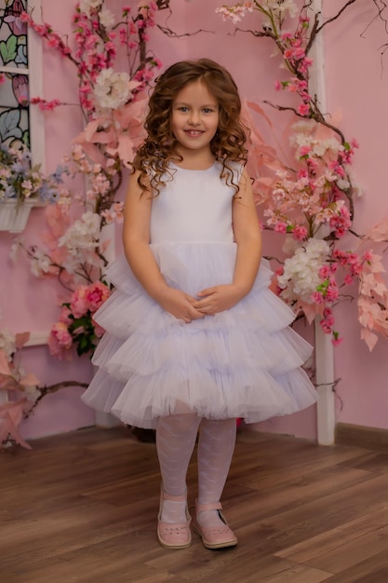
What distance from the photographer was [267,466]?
2.76m

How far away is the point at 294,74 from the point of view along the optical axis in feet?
9.69

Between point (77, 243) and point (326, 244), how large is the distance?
97 cm

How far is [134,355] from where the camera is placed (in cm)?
195

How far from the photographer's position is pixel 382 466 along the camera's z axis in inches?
107

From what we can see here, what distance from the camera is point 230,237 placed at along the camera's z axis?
2.17 metres

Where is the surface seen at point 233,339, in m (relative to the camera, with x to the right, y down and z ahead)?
(0.09, 0.12, 1.96)

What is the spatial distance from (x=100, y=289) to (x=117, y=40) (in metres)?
1.09

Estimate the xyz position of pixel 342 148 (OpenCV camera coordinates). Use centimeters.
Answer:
(52, -50, 283)

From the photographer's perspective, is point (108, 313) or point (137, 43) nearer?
point (108, 313)

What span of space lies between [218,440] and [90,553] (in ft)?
1.39

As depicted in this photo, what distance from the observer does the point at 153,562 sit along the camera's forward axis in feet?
6.33

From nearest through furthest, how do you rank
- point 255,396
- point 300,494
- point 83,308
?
point 255,396 → point 300,494 → point 83,308

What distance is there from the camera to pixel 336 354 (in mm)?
3043

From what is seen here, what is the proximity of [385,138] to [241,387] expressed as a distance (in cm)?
132

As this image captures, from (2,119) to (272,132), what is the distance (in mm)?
1049

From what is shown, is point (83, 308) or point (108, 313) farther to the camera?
point (83, 308)

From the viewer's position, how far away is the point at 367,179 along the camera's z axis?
2.89 metres

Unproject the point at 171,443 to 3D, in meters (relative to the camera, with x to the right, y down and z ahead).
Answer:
(-0.06, 0.38, 2.02)

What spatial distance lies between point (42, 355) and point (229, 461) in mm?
1352

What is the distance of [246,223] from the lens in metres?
2.18

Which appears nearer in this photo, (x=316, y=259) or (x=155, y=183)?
(x=155, y=183)

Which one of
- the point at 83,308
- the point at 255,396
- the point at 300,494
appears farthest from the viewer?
the point at 83,308
